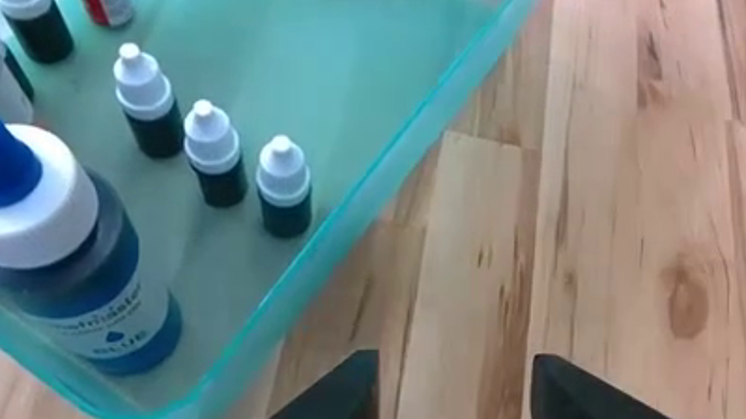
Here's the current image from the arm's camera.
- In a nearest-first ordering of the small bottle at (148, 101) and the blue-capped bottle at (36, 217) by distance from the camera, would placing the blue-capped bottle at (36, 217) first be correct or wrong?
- Correct.
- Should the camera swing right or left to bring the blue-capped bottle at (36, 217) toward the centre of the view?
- Left.
